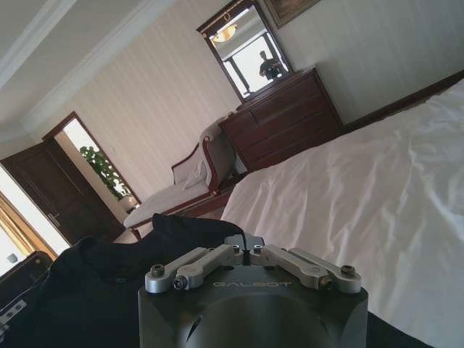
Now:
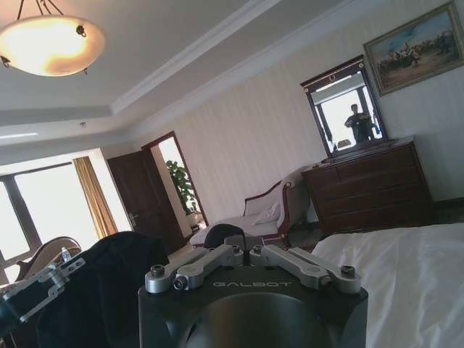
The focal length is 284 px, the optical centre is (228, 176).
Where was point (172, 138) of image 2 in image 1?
[75, 119]
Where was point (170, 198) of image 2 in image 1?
[94, 186]
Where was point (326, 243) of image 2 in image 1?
[243, 184]
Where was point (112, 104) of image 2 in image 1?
out of view
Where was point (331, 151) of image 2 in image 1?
[244, 97]
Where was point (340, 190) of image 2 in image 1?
[259, 133]
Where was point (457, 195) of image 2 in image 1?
[362, 113]
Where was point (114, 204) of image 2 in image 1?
[26, 209]
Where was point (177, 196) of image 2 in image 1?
[103, 182]
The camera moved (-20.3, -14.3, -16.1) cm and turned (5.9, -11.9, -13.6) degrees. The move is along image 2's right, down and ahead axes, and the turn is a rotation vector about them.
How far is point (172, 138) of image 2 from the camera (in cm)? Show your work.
In image 1: (75, 119)
Lens distortion: small
Corrected for the turn = (75, 119) rotated by (-5.9, 11.9, 13.6) degrees = (158, 128)
Disparity in x = 158 − 172 = -14 px
Pixels from centre = 158 − 228 = -70 px
Depth = (focal length × move right − pixels from centre × move ahead) / disparity = (284 × (-20.3) − (-70) × (-16.1)) / (-14) = (-5765.2 − 1127) / (-14) = -6892.2 / (-14) = 492.3 cm
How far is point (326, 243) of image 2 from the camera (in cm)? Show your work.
In image 1: (243, 184)
Lens distortion: small
Corrected for the turn = (243, 184) rotated by (-5.9, 11.9, 13.6) degrees = (298, 225)
Disparity in x = 298 − 326 = -28 px
Pixels from centre = 298 − 228 = 70 px
Depth = (focal length × move right − pixels from centre × move ahead) / disparity = (284 × (-20.3) − 70 × (-16.1)) / (-28) = (-5765.2 − (-1127)) / (-28) = -4638.2 / (-28) = 165.7 cm
